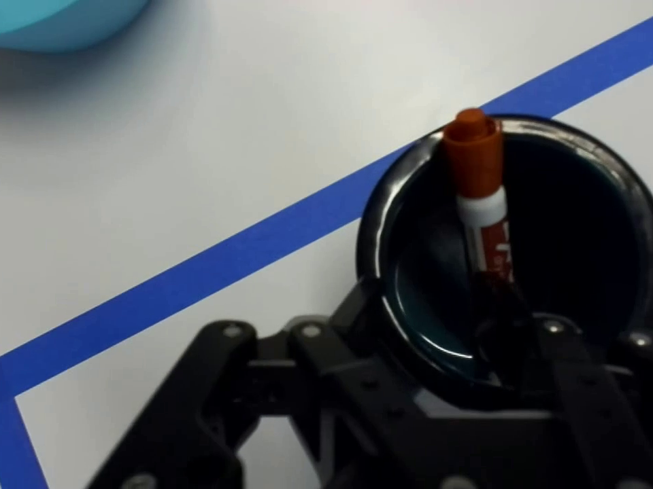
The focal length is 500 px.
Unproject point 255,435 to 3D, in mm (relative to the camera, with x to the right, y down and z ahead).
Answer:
(-36, 98, 255)

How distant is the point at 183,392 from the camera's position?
10.0cm

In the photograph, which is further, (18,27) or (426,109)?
(426,109)

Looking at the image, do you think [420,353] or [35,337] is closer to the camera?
[420,353]

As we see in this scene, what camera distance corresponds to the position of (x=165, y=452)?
84 millimetres

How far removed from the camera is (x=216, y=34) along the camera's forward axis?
0.964ft

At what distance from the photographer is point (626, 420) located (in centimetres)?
8.5

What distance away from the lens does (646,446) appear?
77mm

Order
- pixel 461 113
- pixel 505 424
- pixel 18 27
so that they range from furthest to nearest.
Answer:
pixel 18 27
pixel 461 113
pixel 505 424

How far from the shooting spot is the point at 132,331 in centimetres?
27.2

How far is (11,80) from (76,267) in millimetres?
124

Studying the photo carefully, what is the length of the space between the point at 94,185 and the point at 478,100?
22.1cm

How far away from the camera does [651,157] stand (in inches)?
10.09

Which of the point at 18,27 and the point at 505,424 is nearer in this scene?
the point at 505,424

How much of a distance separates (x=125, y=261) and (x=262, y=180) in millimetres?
88

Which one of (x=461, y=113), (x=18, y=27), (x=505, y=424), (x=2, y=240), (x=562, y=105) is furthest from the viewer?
(x=2, y=240)

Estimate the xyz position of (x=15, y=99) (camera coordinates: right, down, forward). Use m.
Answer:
(-0.186, -0.087, 0.301)

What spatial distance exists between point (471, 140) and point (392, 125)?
12.2 cm

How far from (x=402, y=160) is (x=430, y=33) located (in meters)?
0.138

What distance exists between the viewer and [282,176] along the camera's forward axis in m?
0.277

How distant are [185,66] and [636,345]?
26.7 cm

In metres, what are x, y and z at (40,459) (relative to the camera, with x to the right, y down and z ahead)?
(-0.152, 0.115, 0.267)

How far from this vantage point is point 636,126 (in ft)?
0.852
